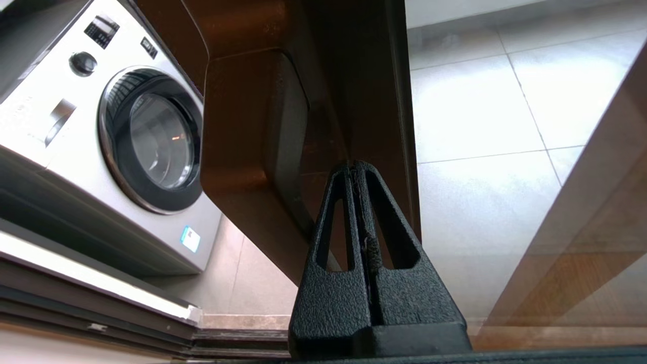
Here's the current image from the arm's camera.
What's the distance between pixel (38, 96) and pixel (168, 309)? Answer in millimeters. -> About 684 millimeters
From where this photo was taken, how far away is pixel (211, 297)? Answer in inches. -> About 47.4 inches
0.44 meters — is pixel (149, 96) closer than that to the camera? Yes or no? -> No
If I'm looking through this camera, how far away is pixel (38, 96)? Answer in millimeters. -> About 716 millimeters
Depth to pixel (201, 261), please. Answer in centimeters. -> About 118.7 centimeters
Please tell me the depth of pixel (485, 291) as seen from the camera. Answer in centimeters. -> About 94.6 centimeters
